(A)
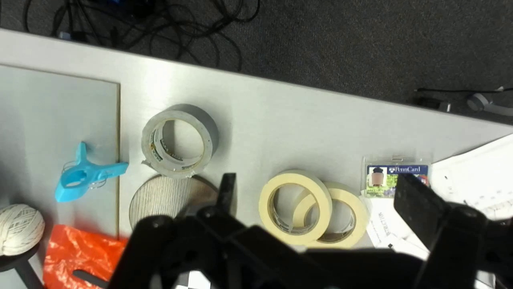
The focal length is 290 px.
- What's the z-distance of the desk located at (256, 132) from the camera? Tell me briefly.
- Depth: 459 mm.
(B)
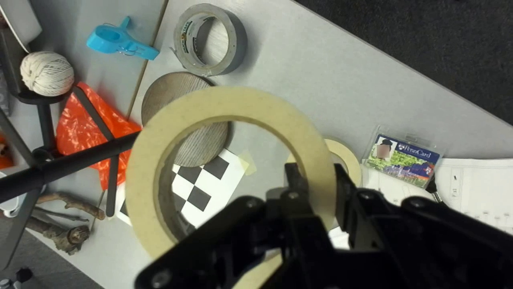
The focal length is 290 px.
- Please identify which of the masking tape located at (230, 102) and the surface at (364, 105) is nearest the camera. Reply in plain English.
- The masking tape located at (230, 102), by the look of it.
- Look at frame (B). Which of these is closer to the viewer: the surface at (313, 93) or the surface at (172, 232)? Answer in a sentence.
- The surface at (172, 232) is the nearer one.
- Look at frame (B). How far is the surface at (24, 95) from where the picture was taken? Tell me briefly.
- Estimated at 549 mm.
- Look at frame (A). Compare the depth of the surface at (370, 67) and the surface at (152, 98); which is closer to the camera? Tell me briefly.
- The surface at (152, 98), it seems.
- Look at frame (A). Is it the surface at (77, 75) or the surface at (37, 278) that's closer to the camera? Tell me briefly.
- The surface at (77, 75).
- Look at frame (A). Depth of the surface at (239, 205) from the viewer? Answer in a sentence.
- That's 502 mm.
